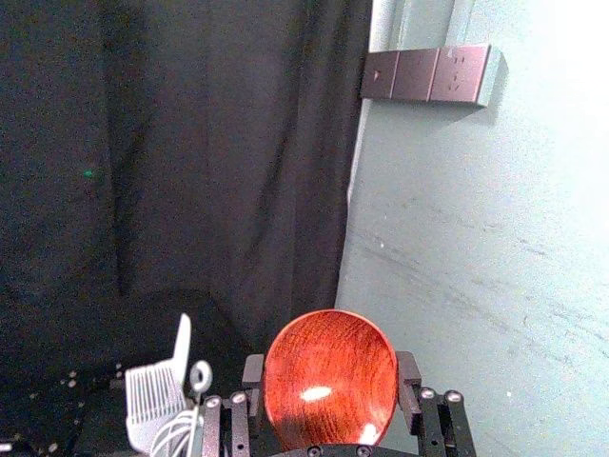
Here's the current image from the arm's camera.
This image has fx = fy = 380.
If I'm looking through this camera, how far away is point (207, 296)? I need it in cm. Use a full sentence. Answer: Relative to the camera, point (207, 296) sits at a depth of 85 centimeters.
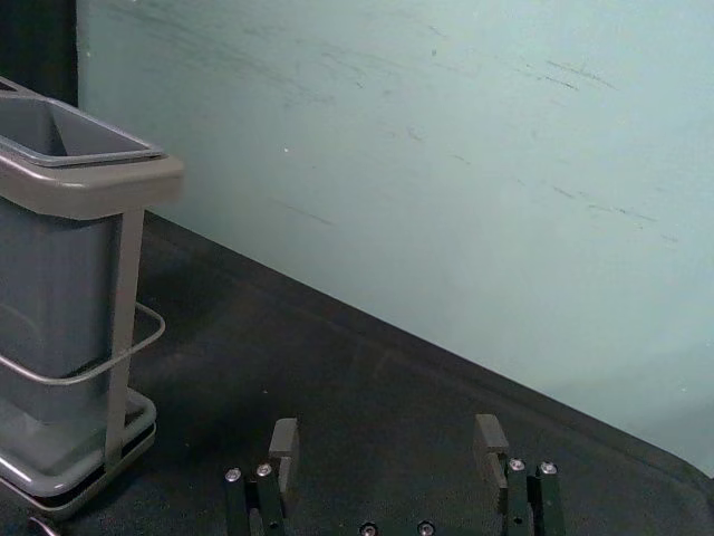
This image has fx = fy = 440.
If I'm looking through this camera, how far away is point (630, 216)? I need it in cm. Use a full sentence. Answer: Relative to the camera, point (630, 216) sits at a depth of 60 centimeters.
